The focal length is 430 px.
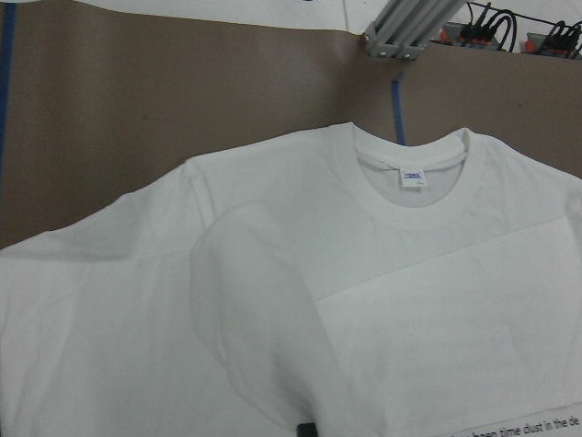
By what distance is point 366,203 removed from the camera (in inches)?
17.86

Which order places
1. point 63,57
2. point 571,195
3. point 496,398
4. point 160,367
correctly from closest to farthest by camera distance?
point 160,367, point 63,57, point 496,398, point 571,195

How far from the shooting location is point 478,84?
54.4 cm

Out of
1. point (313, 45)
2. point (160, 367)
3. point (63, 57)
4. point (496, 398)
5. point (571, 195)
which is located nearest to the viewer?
point (160, 367)

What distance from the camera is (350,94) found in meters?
0.485

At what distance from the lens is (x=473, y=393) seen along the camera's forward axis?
1.411ft

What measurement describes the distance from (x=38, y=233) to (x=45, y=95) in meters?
0.129

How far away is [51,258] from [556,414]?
1.711ft

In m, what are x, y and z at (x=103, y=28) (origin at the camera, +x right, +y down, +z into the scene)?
(-0.185, -0.188, 0.421)

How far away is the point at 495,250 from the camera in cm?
48.5

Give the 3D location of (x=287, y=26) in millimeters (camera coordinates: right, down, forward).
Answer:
(-4, -224, 500)

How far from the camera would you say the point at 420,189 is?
1.570 feet

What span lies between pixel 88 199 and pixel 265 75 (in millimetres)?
220

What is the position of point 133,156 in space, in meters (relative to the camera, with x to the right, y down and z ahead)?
(-0.146, -0.057, 0.398)

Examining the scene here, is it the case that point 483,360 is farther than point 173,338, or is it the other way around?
point 483,360

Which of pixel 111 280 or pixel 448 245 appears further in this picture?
pixel 448 245

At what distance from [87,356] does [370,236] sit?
283 mm

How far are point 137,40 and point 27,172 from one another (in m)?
0.169

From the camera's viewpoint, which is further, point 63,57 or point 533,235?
point 533,235

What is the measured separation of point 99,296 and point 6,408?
102 mm

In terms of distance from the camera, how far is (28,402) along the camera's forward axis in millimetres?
324

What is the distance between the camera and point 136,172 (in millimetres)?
395

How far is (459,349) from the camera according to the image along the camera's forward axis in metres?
0.439
